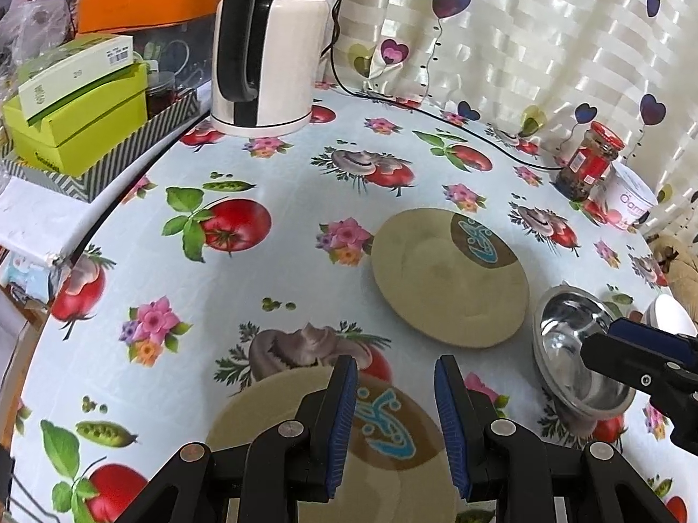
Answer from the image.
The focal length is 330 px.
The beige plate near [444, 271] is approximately 14.6cm in width.
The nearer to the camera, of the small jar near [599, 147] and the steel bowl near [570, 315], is the steel bowl.
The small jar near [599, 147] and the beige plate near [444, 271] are 35.0cm apart.
